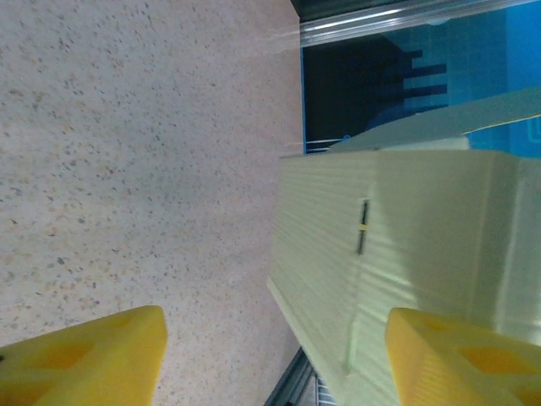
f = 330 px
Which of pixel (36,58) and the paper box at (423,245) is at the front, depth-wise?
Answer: paper box at (423,245)
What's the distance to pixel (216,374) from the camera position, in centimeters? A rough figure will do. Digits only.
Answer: 35
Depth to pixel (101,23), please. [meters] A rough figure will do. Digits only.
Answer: 0.22
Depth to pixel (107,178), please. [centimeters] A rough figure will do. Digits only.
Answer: 22
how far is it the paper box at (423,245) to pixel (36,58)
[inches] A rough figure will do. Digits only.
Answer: 8
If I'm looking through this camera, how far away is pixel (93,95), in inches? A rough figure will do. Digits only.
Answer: 8
